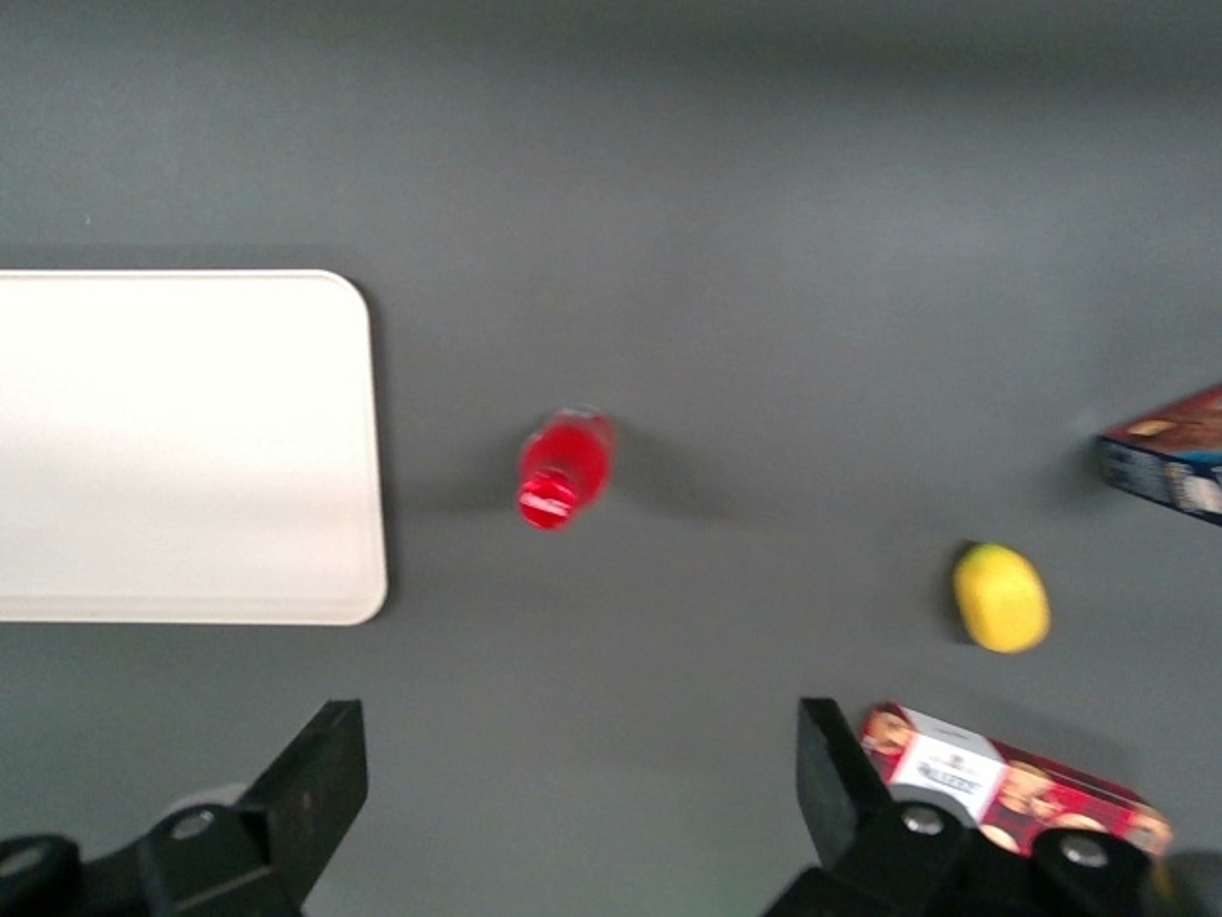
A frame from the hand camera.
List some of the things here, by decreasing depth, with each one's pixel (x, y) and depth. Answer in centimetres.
- red cookie box: [1011, 793], 54.6 cm
- white tray: [189, 446], 54.5 cm
- yellow lemon: [1003, 602], 51.3 cm
- red cookie box: [1169, 455], 46.4 cm
- red bottle: [564, 467], 39.4 cm

